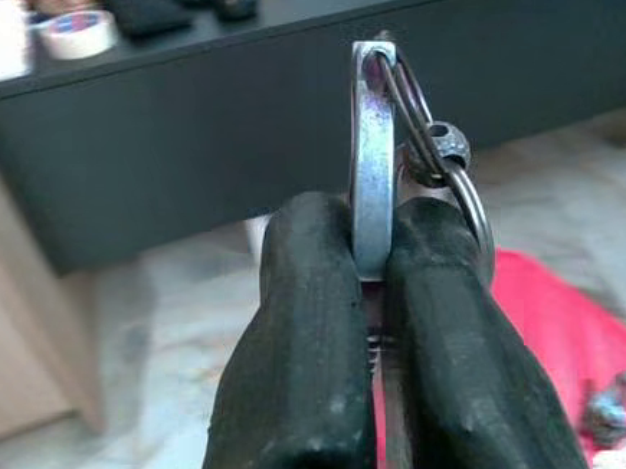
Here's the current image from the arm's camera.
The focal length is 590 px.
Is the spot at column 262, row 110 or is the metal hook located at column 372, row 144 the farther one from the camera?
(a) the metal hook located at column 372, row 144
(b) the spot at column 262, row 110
b
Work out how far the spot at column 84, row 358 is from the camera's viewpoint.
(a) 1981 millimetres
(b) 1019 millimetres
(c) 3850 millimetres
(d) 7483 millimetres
b
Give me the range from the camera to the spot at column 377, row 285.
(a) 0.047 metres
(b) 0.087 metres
b
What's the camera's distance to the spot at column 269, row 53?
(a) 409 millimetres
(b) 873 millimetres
b
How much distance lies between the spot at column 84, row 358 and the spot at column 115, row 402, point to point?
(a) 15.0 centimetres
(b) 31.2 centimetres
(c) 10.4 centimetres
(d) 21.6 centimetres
c
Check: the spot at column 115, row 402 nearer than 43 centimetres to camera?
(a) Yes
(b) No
b
